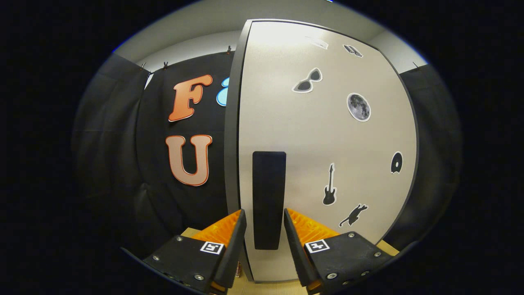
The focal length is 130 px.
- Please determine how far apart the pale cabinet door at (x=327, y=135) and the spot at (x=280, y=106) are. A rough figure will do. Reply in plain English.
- About 0.08 meters.
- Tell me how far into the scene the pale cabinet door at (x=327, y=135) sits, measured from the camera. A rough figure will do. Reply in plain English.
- About 0.18 meters.
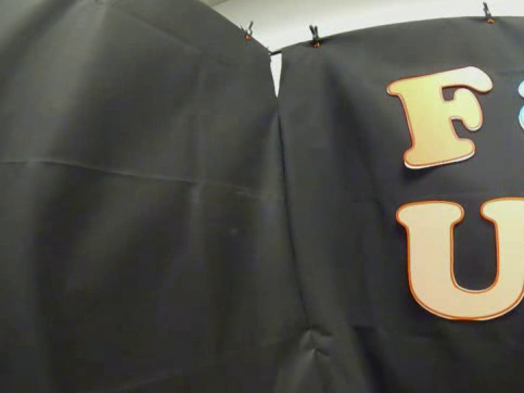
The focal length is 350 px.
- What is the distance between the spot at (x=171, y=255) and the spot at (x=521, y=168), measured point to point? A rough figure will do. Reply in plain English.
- ~0.78 meters
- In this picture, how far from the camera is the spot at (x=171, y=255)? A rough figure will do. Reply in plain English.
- It's 0.61 meters away.
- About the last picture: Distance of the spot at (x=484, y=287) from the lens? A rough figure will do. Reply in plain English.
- Depth: 0.63 meters.
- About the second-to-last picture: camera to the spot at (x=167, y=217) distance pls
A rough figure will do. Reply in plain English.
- Maybe 0.53 meters.
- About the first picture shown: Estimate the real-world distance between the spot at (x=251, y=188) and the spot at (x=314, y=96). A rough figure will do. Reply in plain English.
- Around 0.18 meters.
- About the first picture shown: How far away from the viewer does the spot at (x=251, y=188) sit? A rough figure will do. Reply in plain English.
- Depth: 0.17 meters.
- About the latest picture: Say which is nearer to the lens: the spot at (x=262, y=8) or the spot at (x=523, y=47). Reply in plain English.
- That would be the spot at (x=523, y=47).
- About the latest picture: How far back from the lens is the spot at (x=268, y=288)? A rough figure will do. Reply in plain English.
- I'd estimate 0.79 meters.
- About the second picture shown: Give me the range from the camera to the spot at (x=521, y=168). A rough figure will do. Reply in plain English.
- The camera is 0.63 meters from the spot at (x=521, y=168).
